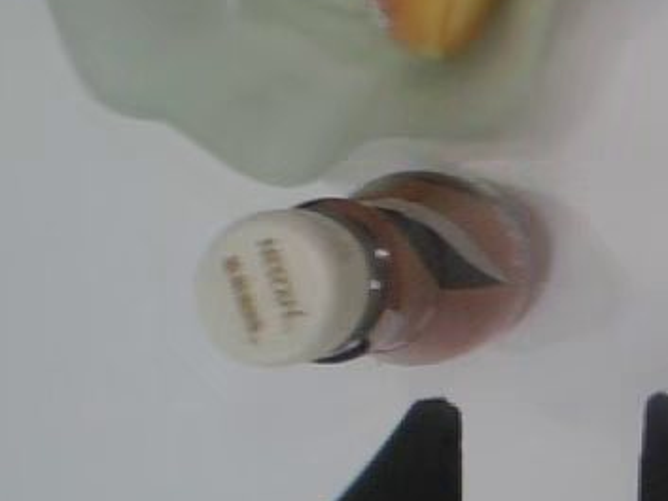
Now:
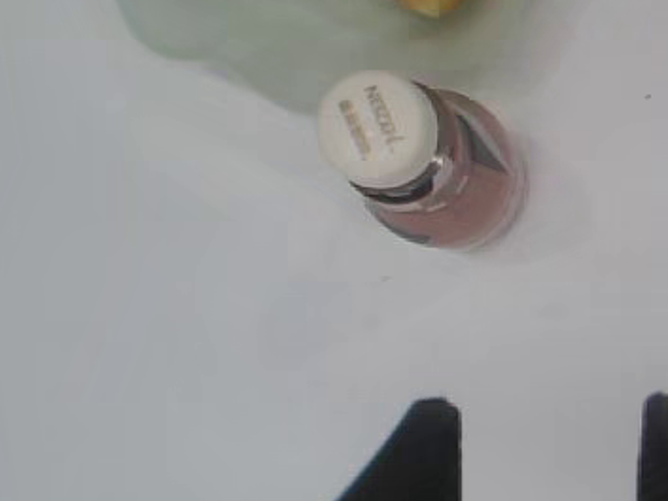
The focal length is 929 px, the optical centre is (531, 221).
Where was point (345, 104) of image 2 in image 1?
[232, 262]
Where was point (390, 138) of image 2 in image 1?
[288, 312]
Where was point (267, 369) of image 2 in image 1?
[253, 460]
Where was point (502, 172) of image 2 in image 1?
[489, 285]
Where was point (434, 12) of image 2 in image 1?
[437, 55]
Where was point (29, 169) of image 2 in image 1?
[5, 215]
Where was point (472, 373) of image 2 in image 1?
[483, 484]
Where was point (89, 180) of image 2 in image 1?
[67, 231]
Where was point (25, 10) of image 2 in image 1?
[2, 34]
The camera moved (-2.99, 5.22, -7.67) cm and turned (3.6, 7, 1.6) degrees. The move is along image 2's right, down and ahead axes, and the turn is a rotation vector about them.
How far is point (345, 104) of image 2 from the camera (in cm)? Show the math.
In image 1: (232, 262)
Lens distortion: small
Without the rotation = (232, 262) rotated by (-3.6, -7, -1.6) degrees = (101, 335)
Parallax in x = 101 - 345 = -244 px
Pixels from centre = 101 - 531 = -430 px
Depth = (focal length * move right - pixels from centre * move ahead) / parallax = (929 * (-2.99) - (-430) * (-7.67)) / (-244) = (-2777.71 - 3298.1) / (-244) = -6075.81 / (-244) = 24.9 cm
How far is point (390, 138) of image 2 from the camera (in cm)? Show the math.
In image 1: (288, 312)
Lens distortion: small
Without the rotation = (288, 312) rotated by (-3.6, -7, -1.6) degrees = (163, 385)
Parallax in y = 385 - 138 = 247 px
Pixels from centre = 385 - 221 = 164 px
Depth = (focal length * move down - pixels from centre * move ahead) / parallax = (929 * 5.22 - 164 * (-7.67)) / 247 = (4849.38 - (-1257.88)) / 247 = 6107.26 / 247 = 24.7 cm
